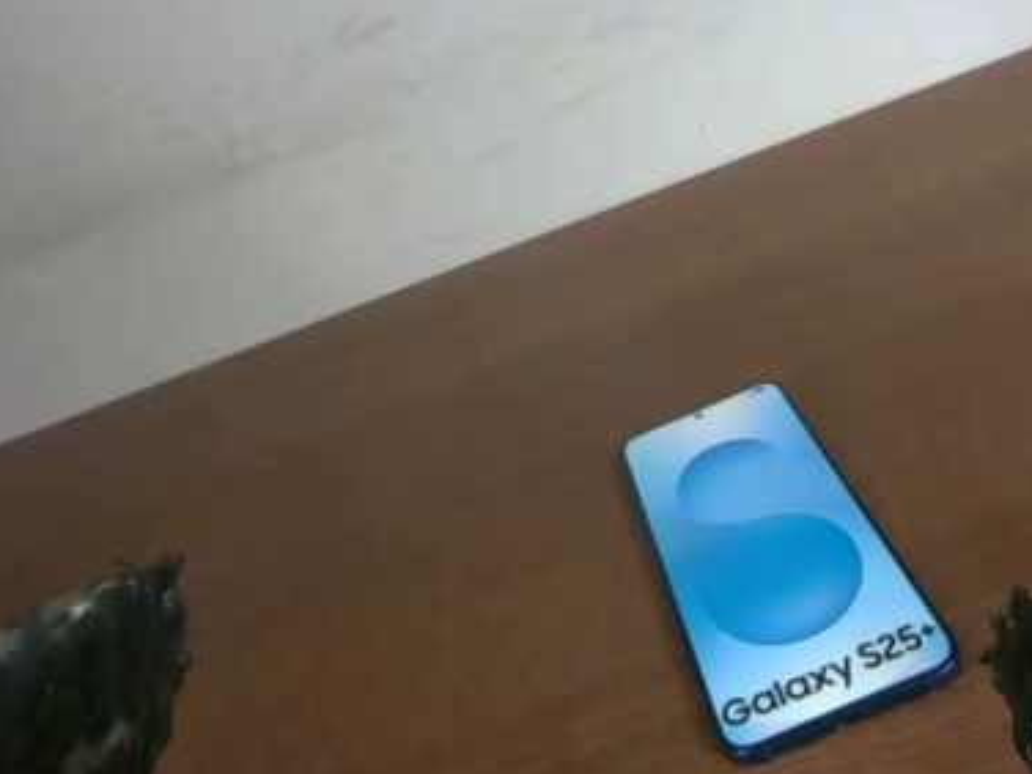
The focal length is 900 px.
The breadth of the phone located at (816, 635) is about 7cm.
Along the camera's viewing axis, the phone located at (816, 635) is 28cm out.
